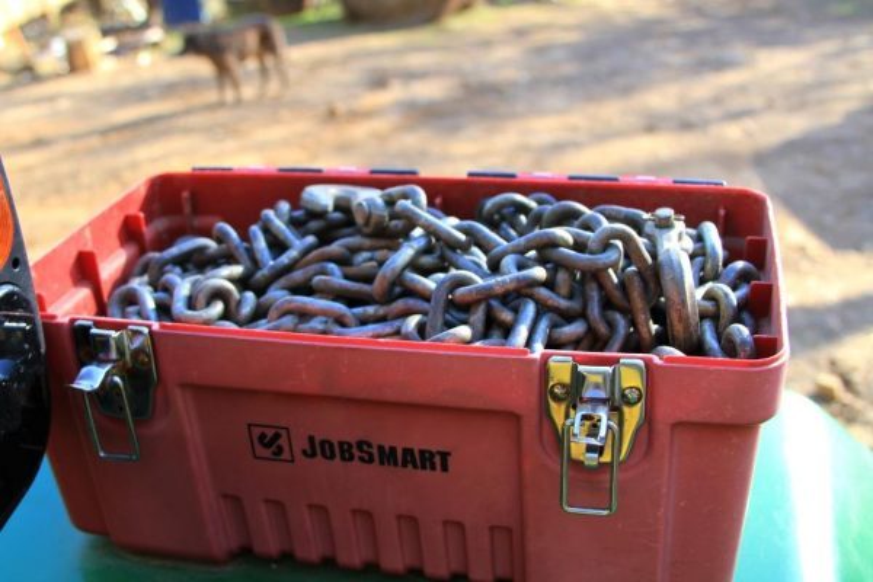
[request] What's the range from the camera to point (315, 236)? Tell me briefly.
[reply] The distance between the lens and point (315, 236) is 40.0 inches.
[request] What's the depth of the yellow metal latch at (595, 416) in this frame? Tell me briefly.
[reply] The yellow metal latch at (595, 416) sits 29.9 inches from the camera.
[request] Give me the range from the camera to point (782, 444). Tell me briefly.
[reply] In this image, the depth of point (782, 444) is roughly 39.6 inches.
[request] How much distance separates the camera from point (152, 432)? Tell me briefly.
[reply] The estimated depth of point (152, 432) from the camera is 33.6 inches.
